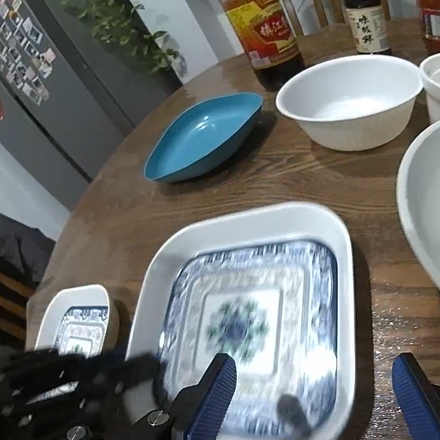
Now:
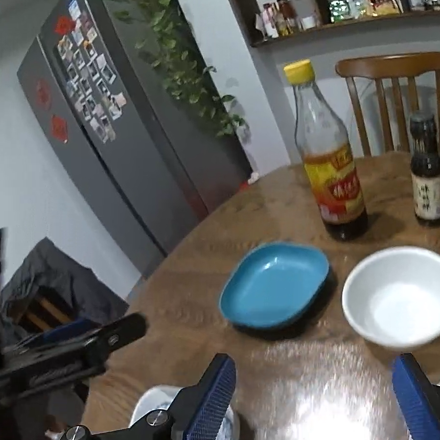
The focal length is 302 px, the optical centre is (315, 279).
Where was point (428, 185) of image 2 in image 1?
[366, 15]
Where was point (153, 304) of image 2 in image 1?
[83, 215]
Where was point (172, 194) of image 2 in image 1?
[112, 137]
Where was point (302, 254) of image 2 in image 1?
[232, 102]
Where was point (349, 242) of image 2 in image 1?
hidden
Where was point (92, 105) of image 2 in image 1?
[22, 71]
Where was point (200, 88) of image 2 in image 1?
[130, 29]
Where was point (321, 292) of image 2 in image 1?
[256, 130]
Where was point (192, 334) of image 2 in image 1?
[119, 220]
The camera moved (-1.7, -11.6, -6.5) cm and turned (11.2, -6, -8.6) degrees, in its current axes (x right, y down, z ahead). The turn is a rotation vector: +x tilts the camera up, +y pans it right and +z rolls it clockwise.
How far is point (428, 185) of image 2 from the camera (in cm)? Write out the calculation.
Match in image 1: (366, 15)
Lens distortion: too large to triangulate
Estimated depth: about 35.0 cm
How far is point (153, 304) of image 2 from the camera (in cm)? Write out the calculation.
Match in image 1: (83, 215)
Lens distortion: too large to triangulate
Estimated depth: about 46.2 cm
